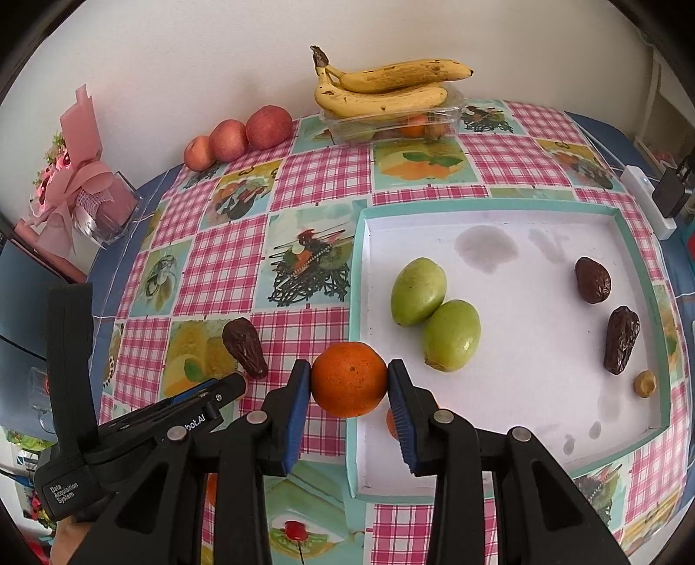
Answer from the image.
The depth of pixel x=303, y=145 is 0.352 meters.
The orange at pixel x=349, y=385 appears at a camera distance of 0.103 meters.
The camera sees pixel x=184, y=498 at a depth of 0.044 meters.
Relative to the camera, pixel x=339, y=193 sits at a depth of 0.273 meters.
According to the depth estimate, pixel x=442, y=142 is 0.278 meters from the camera.
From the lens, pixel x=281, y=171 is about 0.322 meters away.
